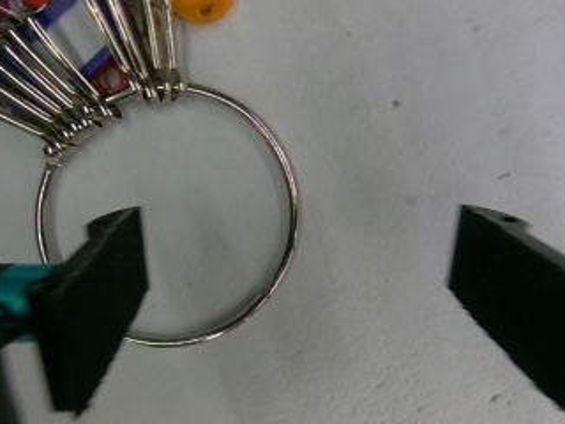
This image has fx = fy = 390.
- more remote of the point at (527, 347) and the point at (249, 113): the point at (249, 113)
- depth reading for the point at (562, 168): 5.4 inches
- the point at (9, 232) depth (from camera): 4.9 inches
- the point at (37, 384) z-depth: 4.6 inches
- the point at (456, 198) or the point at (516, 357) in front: the point at (516, 357)
